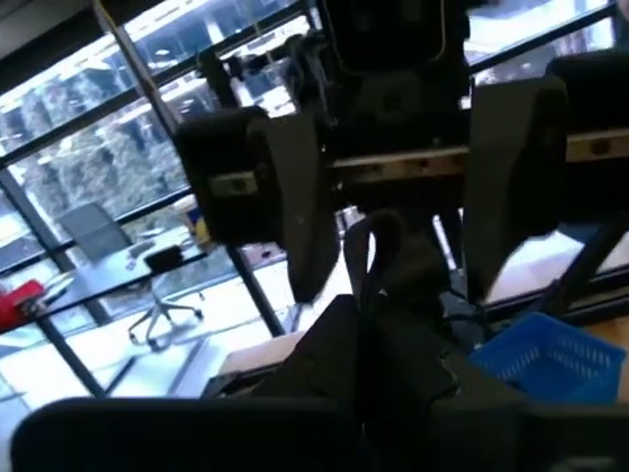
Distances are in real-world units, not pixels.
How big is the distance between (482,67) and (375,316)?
321.1cm

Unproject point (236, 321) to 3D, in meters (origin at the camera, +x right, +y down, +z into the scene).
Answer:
(-0.536, 0.591, 2.917)

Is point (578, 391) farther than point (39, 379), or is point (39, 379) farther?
point (39, 379)

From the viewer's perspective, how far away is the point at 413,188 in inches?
7.07

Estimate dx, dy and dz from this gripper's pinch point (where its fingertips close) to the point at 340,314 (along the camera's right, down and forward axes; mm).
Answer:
(-6, -3, -18)

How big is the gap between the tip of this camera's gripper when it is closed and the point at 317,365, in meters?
0.043

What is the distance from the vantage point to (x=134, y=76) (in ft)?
9.960

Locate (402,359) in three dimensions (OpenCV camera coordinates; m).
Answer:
(0.015, 0.021, 0.071)

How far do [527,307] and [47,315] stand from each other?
2.220m

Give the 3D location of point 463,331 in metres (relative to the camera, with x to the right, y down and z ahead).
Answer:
(0.196, 0.125, 0.554)

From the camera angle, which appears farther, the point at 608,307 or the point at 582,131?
the point at 608,307

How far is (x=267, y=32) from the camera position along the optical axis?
9.502 feet

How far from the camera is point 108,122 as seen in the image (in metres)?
3.193

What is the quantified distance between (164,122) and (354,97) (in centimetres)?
325.7

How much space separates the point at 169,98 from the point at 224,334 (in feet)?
5.719

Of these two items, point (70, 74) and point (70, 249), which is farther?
point (70, 249)

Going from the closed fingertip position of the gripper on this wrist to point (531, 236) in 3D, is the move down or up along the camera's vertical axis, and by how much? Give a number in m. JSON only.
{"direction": "up", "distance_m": 0.020}

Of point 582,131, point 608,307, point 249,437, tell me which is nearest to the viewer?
point 249,437

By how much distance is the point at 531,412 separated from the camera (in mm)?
36

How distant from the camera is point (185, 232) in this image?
221.1 cm

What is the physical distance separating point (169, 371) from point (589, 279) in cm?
264.6

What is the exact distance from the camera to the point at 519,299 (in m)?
0.572

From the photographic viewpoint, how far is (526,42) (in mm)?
2798

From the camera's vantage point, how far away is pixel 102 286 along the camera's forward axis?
2037 mm

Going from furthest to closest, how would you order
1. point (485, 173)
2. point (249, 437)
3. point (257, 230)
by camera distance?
point (257, 230) → point (485, 173) → point (249, 437)

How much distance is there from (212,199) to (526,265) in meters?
0.594

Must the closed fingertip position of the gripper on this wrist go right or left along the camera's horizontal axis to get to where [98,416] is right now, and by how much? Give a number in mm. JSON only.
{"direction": "left", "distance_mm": 29}
